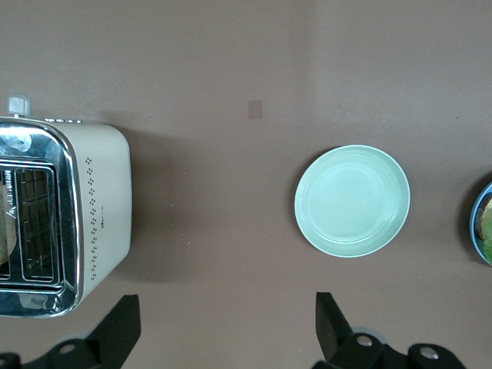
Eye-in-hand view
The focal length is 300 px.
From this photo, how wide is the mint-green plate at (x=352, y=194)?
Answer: roughly 7.9 inches
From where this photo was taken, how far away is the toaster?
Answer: roughly 13.4 inches
